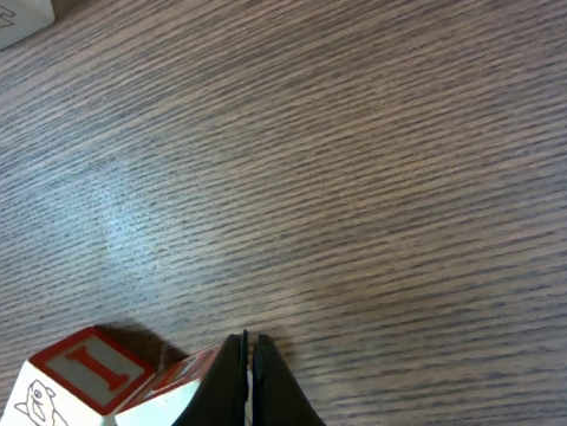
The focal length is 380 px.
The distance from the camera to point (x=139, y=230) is 12.5 centimetres.
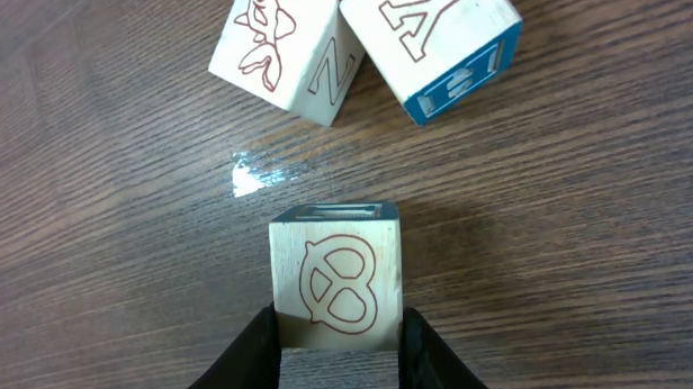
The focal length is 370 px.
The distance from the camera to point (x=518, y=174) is 10.2 centimetres.
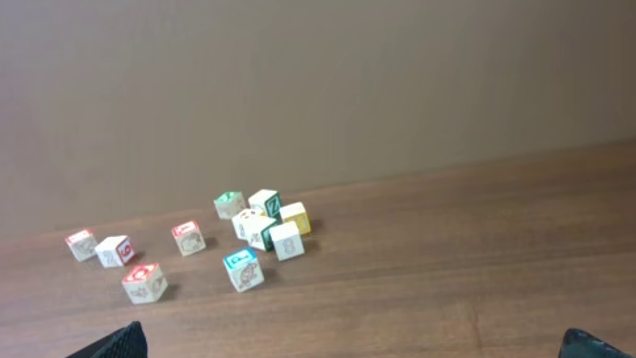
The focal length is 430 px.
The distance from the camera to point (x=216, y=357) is 35.6 centimetres.
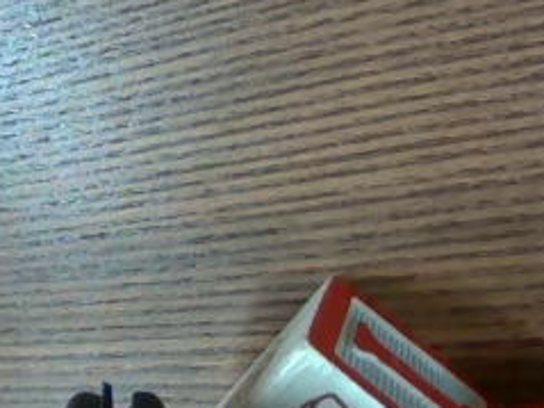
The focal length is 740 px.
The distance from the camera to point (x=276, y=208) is 11.8 centimetres.
